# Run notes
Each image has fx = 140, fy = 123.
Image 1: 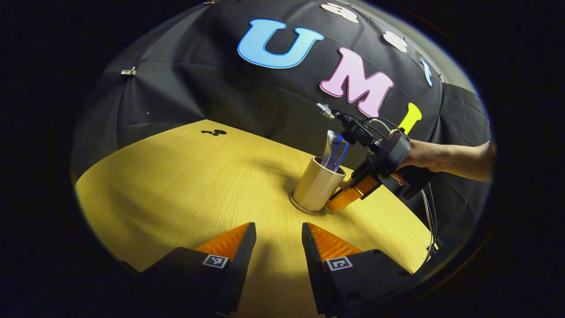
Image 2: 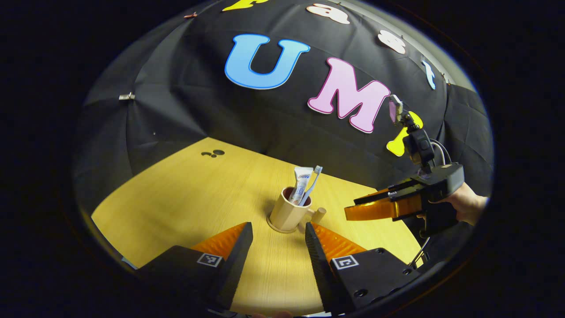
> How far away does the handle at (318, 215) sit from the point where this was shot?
32.5 centimetres
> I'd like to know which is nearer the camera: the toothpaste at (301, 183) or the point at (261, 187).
the toothpaste at (301, 183)
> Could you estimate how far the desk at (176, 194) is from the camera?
28.6 centimetres
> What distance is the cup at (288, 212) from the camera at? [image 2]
29.0 centimetres
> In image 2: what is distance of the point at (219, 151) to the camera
59.3 centimetres
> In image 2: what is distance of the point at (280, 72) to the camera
45.0 centimetres
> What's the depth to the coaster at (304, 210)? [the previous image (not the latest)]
27.1 centimetres
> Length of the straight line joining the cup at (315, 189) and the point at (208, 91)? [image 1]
59.5 centimetres
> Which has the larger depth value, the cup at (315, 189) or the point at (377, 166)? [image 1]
the cup at (315, 189)
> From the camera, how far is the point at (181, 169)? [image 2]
37.6 centimetres
